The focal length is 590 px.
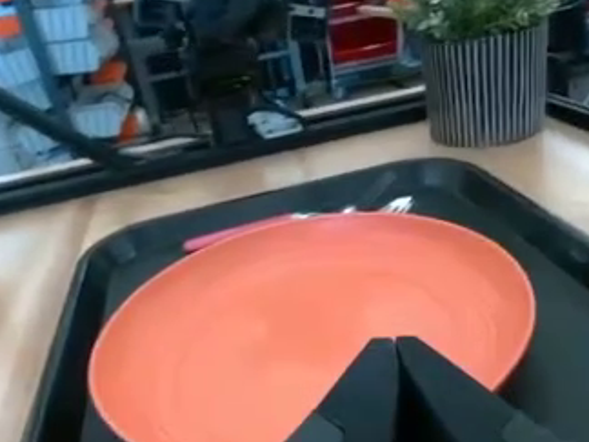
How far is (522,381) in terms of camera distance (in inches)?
11.28

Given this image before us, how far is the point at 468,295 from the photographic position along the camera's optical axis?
0.340m

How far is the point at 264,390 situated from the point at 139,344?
8.2cm

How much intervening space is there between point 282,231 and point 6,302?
0.799 feet

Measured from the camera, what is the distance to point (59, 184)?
71.7 centimetres

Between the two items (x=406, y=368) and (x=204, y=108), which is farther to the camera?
(x=204, y=108)

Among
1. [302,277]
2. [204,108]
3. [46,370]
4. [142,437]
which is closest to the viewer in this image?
[142,437]

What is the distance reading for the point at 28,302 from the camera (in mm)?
484

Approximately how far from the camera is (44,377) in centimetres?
34.0

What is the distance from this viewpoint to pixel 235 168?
2.349 feet

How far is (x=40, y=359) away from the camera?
15.80 inches

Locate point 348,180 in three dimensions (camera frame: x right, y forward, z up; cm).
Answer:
(5.1, 54.5, 3.7)

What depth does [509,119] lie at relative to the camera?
0.608 m

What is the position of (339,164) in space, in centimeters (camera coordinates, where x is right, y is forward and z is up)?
(5.1, 66.1, 6.3)

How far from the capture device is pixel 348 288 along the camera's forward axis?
38.8 centimetres

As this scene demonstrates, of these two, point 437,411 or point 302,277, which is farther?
point 302,277

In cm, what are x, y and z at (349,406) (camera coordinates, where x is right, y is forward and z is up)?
(0.7, 7.3, -2.4)

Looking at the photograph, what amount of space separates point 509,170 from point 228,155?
0.338 m

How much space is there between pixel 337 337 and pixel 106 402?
13.2 cm

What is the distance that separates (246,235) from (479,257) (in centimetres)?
16.8

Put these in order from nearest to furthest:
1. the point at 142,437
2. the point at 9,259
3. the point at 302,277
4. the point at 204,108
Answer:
the point at 142,437, the point at 302,277, the point at 9,259, the point at 204,108

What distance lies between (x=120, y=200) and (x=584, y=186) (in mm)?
485

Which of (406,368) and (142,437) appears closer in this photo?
(406,368)
